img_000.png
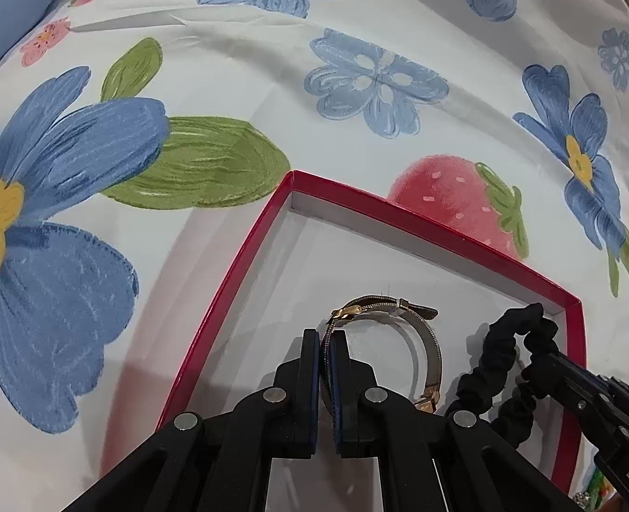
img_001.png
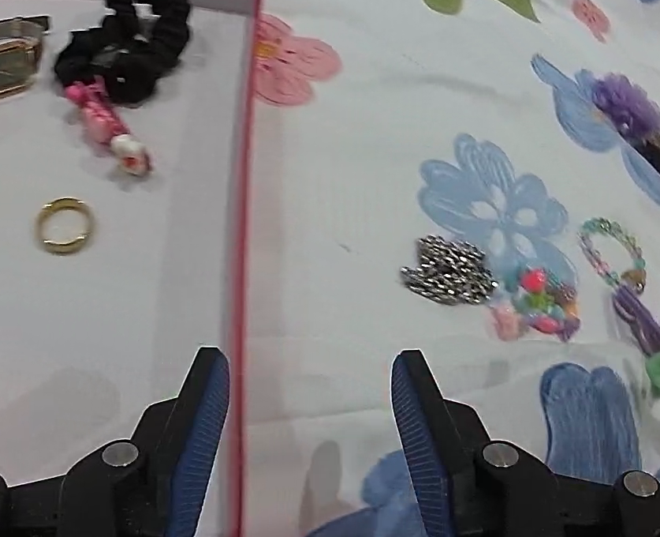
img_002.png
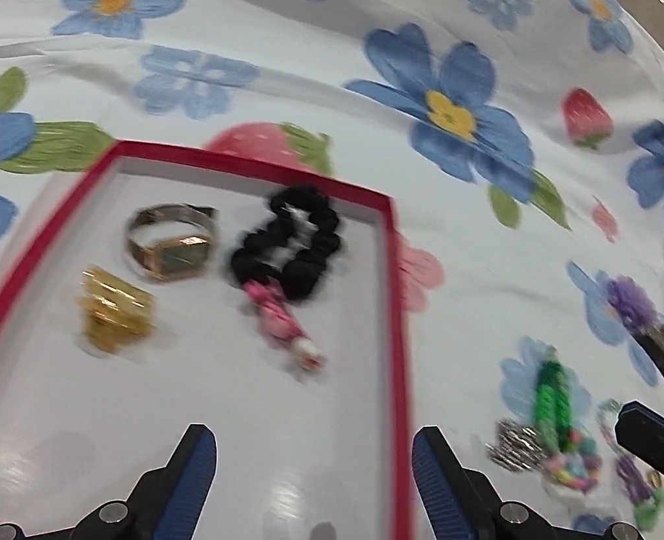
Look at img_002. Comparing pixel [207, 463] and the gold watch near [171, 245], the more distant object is the gold watch near [171, 245].
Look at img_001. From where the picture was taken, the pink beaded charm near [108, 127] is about 184 mm away.
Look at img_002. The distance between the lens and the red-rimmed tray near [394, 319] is 224 mm.
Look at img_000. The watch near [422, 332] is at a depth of 132 mm.
